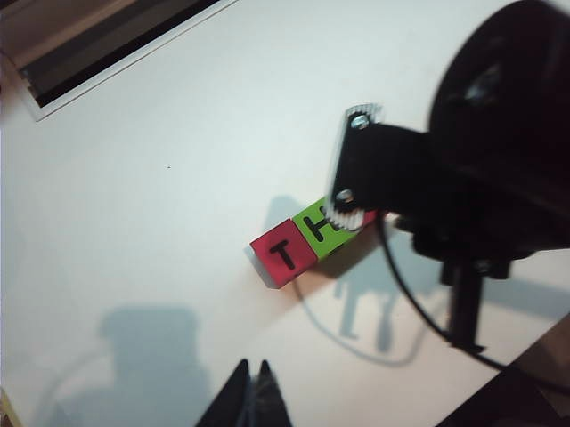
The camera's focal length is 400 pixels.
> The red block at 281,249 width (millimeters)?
roughly 49 mm
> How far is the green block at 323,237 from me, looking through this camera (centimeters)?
roughly 41.1 cm
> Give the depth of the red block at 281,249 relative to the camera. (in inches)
roughly 16.1 in
